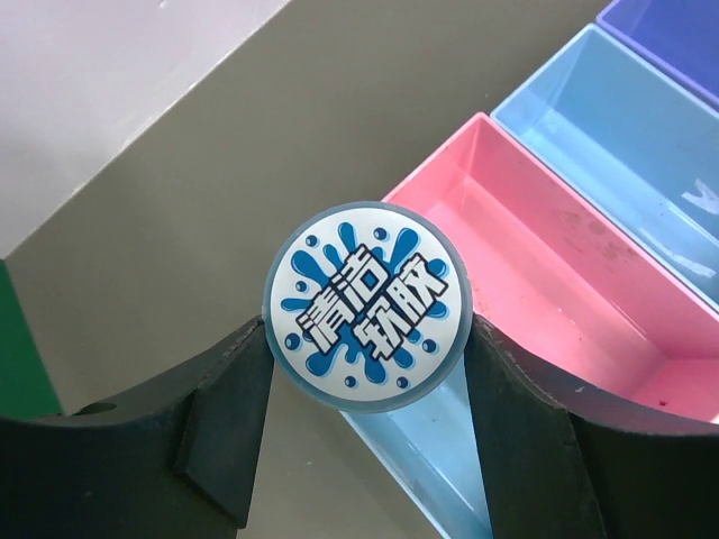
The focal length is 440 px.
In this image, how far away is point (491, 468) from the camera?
11.1cm

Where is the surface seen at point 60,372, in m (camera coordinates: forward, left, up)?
(0.295, 0.208, -0.069)

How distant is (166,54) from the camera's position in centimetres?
29.3

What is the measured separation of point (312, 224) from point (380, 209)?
0.021 meters

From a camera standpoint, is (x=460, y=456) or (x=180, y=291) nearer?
(x=460, y=456)

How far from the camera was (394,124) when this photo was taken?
0.302 meters

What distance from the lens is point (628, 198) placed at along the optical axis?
26.7 cm

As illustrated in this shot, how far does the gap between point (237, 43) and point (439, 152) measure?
0.200 m

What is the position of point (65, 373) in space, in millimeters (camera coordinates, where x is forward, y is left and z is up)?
(294, 203, -70)

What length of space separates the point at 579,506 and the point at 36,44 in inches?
12.37

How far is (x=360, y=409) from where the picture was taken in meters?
0.126

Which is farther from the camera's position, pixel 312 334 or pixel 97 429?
pixel 312 334

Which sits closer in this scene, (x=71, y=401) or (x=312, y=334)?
(x=312, y=334)

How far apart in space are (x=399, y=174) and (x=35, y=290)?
0.271 metres

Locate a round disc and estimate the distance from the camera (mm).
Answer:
(367, 303), 129 mm

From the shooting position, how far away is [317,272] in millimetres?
132

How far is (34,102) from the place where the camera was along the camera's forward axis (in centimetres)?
25.6

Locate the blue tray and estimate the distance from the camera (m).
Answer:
(449, 449), 0.251 m

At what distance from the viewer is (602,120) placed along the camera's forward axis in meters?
0.261
